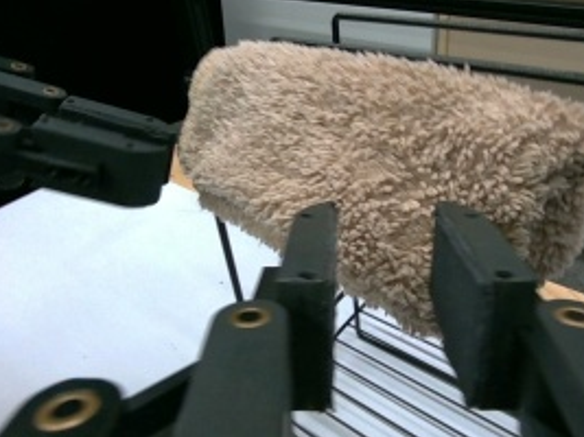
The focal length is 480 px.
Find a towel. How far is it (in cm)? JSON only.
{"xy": [386, 134], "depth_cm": 12.6}
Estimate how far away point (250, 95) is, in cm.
15.3
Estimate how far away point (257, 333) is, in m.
0.06
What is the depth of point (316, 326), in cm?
7.3
